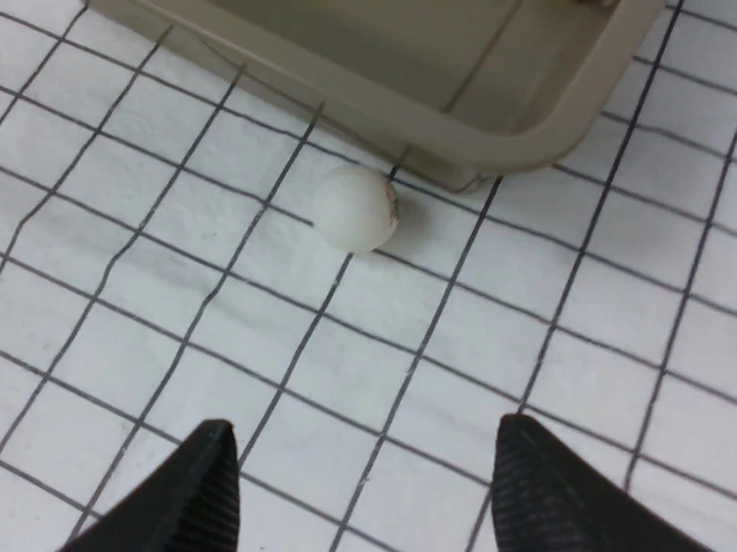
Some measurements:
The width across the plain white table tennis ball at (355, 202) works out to 3.9 centimeters.
